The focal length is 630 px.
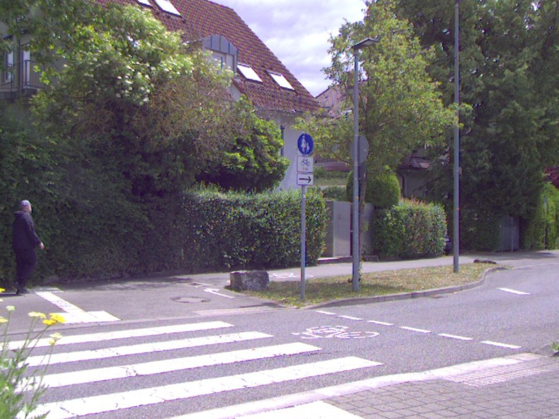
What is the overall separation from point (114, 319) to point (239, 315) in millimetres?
1920

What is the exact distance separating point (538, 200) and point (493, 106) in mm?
8840

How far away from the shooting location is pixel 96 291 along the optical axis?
11.4 meters

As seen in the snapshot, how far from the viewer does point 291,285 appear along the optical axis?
13521 mm

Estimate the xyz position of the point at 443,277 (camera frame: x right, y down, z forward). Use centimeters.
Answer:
(394, 160, 1576)

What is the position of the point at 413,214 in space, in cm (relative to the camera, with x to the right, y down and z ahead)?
(535, 20, 2622)

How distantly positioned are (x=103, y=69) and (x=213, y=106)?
2.77m

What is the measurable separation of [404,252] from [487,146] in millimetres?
10512

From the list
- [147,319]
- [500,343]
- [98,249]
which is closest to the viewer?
[500,343]

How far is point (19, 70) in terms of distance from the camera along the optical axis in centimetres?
2347

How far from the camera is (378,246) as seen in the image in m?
24.9

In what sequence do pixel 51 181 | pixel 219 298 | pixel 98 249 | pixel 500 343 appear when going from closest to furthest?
1. pixel 500 343
2. pixel 219 298
3. pixel 51 181
4. pixel 98 249

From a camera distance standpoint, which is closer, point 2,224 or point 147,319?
point 147,319

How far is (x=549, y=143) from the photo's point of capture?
120 feet

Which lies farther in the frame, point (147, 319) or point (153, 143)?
point (153, 143)

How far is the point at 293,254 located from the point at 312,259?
1.03 m

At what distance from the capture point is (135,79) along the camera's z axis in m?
13.7

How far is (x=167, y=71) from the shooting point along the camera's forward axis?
14.4 metres

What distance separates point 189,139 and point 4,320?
8.61 meters

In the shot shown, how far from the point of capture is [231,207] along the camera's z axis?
17718mm

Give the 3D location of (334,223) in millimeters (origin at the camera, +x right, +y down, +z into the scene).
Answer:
(1911, 473, 22886)

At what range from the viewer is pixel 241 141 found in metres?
19.0

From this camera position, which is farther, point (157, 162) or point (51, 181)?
point (157, 162)
